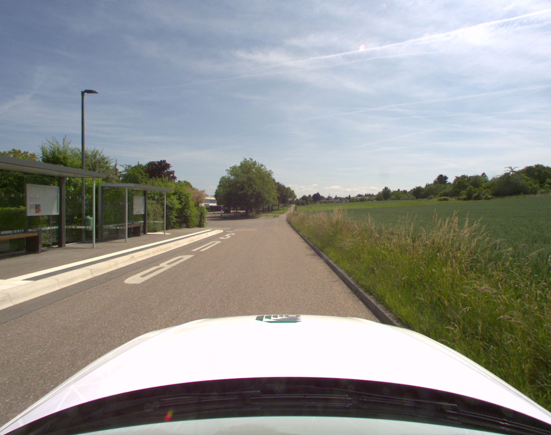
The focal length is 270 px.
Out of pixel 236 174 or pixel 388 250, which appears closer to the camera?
pixel 388 250

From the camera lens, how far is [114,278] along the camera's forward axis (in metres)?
6.46

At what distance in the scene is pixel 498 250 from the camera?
384cm

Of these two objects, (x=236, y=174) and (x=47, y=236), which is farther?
(x=236, y=174)

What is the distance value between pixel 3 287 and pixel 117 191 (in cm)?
901

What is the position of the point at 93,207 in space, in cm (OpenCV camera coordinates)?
(-781, -44, 1168)

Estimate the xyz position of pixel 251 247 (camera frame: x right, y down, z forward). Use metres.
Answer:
(-1.03, 1.28, 11.79)

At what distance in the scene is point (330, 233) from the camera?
911 cm

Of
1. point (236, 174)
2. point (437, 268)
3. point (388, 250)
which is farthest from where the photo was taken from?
point (236, 174)

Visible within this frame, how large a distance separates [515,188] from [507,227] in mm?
98498

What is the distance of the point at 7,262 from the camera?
6.96m

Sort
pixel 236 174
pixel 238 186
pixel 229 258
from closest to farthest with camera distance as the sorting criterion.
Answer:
pixel 229 258
pixel 238 186
pixel 236 174

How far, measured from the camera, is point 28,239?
8245mm

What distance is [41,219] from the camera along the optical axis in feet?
31.3

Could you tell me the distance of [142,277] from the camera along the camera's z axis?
6.43m

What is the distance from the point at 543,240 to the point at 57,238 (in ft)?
42.5

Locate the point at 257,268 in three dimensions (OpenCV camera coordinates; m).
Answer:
(-0.48, 1.36, 7.37)

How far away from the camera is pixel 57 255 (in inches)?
319

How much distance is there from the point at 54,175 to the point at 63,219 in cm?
254

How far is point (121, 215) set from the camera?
44.3ft

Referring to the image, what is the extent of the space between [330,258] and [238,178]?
62.3m

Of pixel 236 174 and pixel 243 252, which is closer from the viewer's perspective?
pixel 243 252

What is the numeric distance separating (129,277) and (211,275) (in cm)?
192
